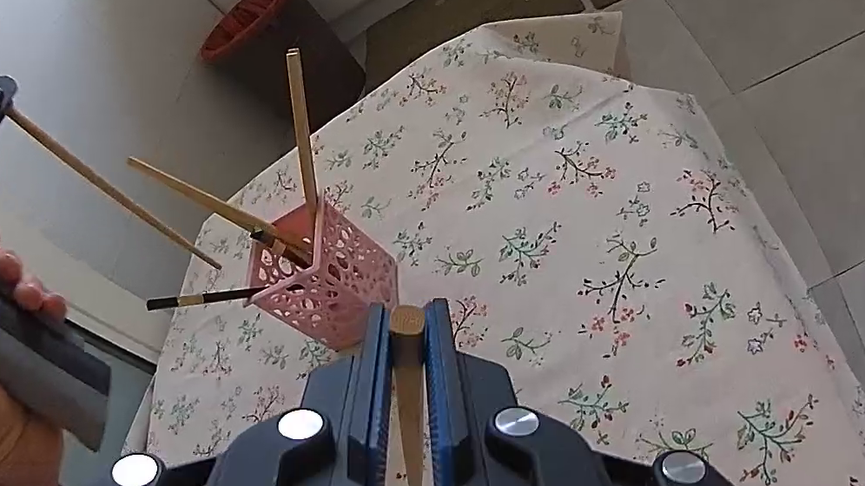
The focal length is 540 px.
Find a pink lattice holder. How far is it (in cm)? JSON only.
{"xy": [323, 299], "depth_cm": 38.2}
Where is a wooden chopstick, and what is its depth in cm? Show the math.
Position in the image: (294, 56)
Edge pixels: (292, 48), (313, 224)
Apparent size = √((313 - 292)² + (224 - 48)²) = 177 px
True size ≈ 12.8 cm
Depth = focal length × true size / apparent size = 540 × 12.8 / 177 = 39.1 cm
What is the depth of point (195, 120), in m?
1.030
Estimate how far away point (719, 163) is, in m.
0.352
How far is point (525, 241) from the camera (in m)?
0.391
